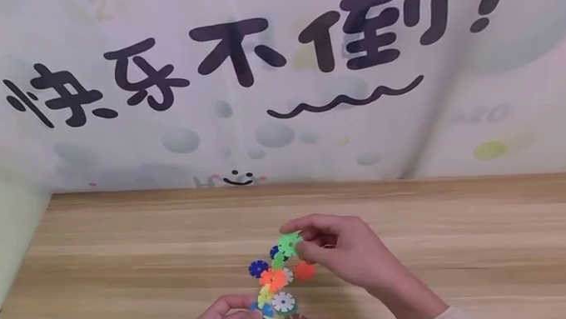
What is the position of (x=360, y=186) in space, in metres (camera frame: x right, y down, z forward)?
(0.138, 0.055, 0.746)

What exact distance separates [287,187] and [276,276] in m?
0.296

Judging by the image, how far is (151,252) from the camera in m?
0.636

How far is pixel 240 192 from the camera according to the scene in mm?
729

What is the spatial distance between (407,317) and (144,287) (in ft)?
1.251

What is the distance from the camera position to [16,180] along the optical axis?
0.584m

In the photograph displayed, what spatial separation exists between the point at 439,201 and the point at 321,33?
40.7 cm

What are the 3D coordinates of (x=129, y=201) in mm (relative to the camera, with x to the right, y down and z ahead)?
(-288, 85, 714)

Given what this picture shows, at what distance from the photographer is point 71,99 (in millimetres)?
516

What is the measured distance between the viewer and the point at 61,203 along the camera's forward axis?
0.714 metres

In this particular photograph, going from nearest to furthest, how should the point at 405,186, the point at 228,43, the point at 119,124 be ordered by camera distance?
1. the point at 228,43
2. the point at 119,124
3. the point at 405,186

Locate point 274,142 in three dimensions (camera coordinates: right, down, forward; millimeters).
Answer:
(-15, -28, 638)

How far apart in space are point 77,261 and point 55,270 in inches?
1.55

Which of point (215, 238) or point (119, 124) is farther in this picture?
point (215, 238)

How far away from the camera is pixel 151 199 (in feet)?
2.353

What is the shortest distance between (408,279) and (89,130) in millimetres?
483

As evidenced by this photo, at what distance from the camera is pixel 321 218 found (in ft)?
1.517

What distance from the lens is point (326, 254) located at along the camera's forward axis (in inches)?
17.31

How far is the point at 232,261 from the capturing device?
618mm

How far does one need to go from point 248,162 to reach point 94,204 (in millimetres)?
312

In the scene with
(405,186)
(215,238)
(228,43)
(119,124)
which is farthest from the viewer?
(405,186)

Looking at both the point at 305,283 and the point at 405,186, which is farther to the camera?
the point at 405,186
